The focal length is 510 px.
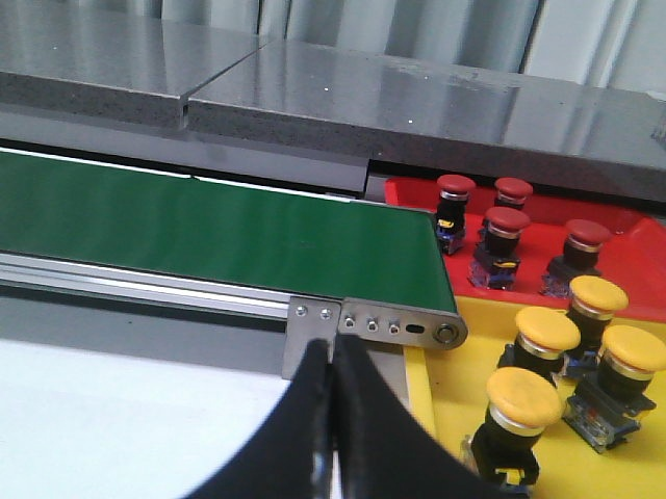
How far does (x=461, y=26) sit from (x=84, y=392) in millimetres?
1141

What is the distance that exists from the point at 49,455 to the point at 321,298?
172mm

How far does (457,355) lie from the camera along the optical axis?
395 millimetres

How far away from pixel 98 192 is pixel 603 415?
39.2cm

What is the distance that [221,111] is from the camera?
0.597 meters

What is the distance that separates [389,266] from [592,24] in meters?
1.055

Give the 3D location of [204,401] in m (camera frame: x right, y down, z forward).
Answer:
(-0.079, 0.104, 0.325)

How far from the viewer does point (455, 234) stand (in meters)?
0.521

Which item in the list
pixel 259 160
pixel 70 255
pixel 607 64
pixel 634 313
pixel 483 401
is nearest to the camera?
pixel 70 255

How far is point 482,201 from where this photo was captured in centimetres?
62.2

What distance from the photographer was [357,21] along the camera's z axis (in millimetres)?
1201

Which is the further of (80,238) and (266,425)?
(80,238)

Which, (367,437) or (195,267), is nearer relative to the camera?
(367,437)

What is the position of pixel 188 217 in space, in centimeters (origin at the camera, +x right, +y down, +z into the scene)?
(-10.7, -1.5, 39.0)

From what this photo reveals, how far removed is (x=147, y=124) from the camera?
60.7cm

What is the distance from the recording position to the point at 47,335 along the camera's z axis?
35.8 centimetres

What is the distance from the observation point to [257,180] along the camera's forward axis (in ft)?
2.130

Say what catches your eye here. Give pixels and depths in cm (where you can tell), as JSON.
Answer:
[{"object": "red tray", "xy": [411, 191], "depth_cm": 62.6}, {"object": "yellow tray", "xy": [437, 411]}, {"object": "green conveyor belt", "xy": [209, 232], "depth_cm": 37.5}]
